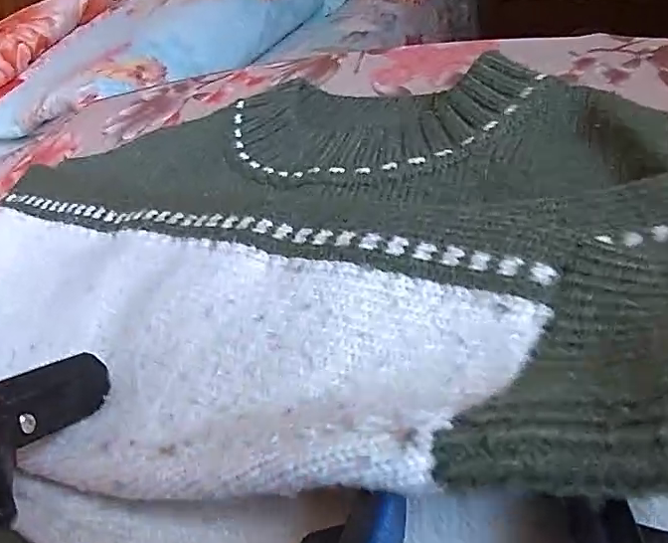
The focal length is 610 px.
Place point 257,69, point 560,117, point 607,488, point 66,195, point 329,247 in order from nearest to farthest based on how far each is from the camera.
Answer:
point 607,488
point 329,247
point 560,117
point 66,195
point 257,69

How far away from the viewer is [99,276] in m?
0.22

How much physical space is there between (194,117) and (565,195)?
0.827 ft

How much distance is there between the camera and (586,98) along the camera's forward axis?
0.21 meters

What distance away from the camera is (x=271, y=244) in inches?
7.50

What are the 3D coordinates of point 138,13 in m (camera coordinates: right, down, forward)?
(-0.418, -0.511, 1.115)

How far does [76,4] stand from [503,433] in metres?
1.53

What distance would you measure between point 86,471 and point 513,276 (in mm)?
125

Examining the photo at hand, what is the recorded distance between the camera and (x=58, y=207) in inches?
11.09

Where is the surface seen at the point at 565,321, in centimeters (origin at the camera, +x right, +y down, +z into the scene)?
(5.2, 1.1, 13.0)

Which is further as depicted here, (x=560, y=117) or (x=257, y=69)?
(x=257, y=69)

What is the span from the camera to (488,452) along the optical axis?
106mm

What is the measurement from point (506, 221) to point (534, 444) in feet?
0.25

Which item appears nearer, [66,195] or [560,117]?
[560,117]

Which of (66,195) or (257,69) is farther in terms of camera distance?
(257,69)

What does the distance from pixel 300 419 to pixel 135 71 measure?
83.4 centimetres

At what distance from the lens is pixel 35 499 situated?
0.520 feet

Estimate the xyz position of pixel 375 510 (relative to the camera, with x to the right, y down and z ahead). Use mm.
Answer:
(6, 41, 100)

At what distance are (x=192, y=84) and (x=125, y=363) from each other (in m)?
0.29

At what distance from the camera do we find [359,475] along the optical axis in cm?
11.2

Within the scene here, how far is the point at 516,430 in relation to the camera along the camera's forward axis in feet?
0.35

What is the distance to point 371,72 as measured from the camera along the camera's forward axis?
332 mm

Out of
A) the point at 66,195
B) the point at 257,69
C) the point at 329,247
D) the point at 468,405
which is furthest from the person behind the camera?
the point at 257,69
